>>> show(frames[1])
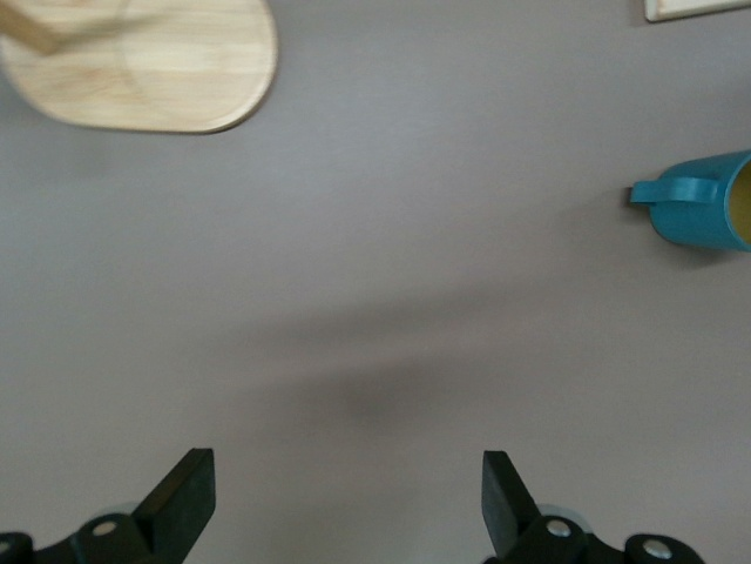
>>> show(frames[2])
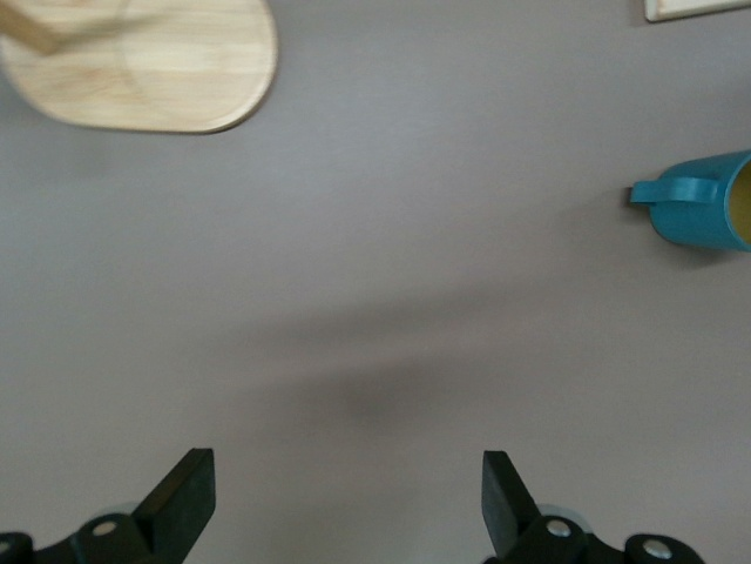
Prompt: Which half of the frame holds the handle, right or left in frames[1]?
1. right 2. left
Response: 1.

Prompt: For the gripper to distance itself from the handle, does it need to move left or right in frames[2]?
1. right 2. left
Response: 2.

